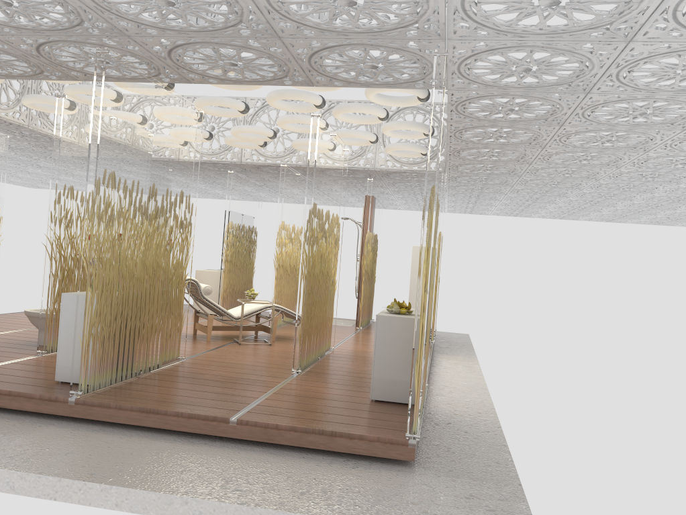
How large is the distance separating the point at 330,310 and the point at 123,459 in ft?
12.5

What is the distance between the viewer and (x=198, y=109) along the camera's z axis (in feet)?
19.9

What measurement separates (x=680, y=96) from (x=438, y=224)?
235 cm

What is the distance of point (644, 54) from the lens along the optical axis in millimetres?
4268

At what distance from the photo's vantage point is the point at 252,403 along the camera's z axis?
4.64 meters

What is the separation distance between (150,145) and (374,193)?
19.0 feet

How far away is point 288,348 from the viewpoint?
298 inches

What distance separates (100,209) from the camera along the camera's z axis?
4.49 m

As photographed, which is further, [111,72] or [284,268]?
[284,268]

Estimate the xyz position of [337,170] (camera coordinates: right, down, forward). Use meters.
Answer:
(-0.07, -1.03, 7.01)

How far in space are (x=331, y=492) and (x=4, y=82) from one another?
25.7 feet

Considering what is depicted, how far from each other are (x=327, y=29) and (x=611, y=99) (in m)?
2.79

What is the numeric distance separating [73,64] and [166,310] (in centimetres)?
247

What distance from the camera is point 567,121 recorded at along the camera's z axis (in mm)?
6263

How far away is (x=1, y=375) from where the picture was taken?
4.95 meters

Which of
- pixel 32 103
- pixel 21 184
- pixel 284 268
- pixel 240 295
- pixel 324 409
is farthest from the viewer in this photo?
pixel 21 184

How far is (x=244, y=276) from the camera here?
11595 mm

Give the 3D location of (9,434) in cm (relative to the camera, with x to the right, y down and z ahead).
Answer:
(-223, 118, 399)

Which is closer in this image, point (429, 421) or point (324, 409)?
point (324, 409)

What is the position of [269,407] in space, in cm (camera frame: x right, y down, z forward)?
(-56, 114, 453)

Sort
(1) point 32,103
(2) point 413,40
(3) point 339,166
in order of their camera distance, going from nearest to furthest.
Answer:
1. (2) point 413,40
2. (3) point 339,166
3. (1) point 32,103

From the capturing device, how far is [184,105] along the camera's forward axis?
5750 millimetres
